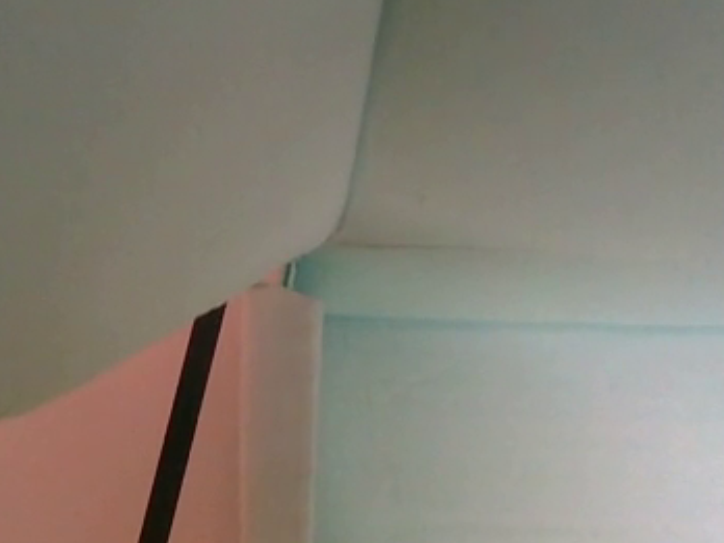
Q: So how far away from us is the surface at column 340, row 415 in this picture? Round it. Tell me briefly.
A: Roughly 11 cm.
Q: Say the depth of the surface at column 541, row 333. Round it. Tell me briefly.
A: Somewhere near 12 cm.
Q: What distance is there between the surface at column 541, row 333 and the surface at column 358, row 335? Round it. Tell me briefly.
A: 3 cm or so.
